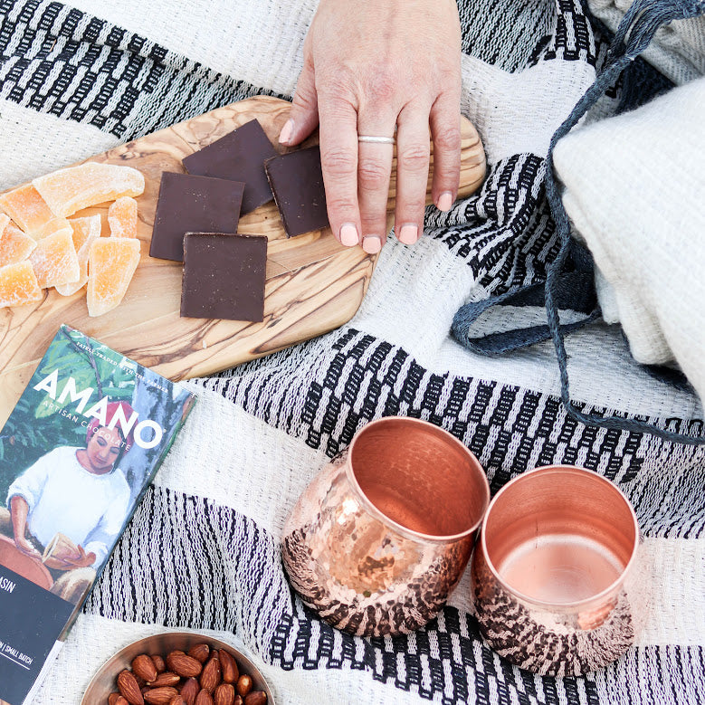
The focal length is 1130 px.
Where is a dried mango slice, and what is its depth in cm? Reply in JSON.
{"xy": [88, 186], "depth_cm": 60.5}
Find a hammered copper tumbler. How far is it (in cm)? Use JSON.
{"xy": [386, 528], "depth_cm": 50.2}
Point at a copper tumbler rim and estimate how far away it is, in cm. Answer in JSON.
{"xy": [590, 597], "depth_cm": 50.6}
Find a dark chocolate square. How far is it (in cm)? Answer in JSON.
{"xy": [193, 211], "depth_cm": 59.8}
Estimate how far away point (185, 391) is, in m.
0.587
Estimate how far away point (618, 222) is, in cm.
52.0
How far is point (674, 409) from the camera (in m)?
0.573
